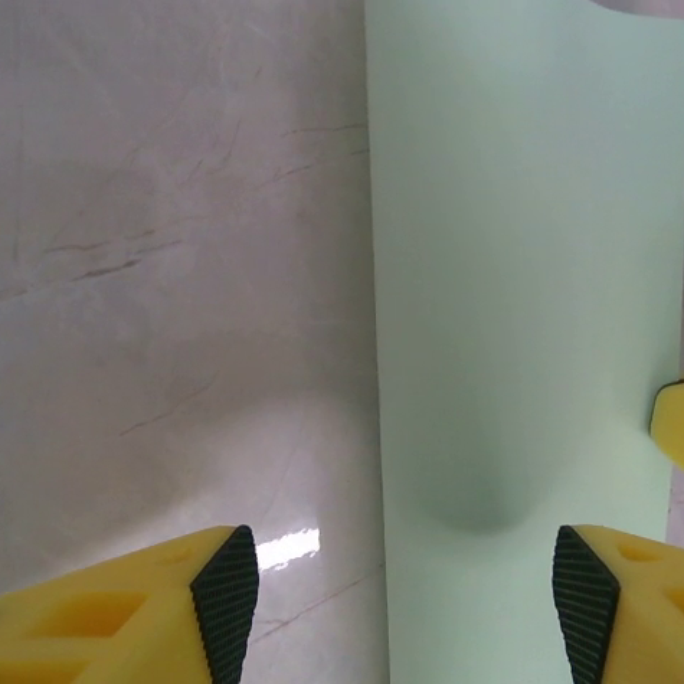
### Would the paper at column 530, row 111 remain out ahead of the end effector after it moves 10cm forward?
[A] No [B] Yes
A

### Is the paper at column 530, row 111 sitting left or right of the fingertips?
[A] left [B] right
B

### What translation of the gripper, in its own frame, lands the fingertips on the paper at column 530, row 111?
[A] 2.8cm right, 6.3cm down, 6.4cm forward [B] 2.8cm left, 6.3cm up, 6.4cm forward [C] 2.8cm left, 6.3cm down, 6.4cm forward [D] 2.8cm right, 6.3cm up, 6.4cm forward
D

